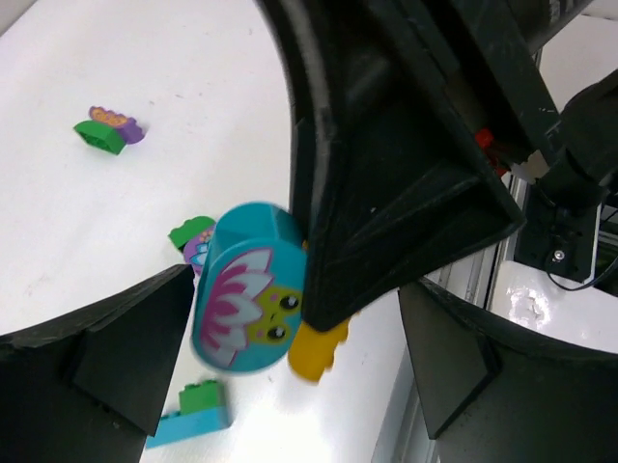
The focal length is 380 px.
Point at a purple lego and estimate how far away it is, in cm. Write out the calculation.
Position in the image: (127, 127)
Edges: (95, 106), (142, 138)
Size in pixels = sqrt((142 - 95)^2 + (138 - 106)^2) = 57 px
Real size ≈ 6.5 cm
Distance from the camera = focal length * real size / size in pixels = 380 * 6.5 / 57 = 43.3 cm
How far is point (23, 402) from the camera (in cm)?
6.3
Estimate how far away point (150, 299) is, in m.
0.112
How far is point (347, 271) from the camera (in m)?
0.125
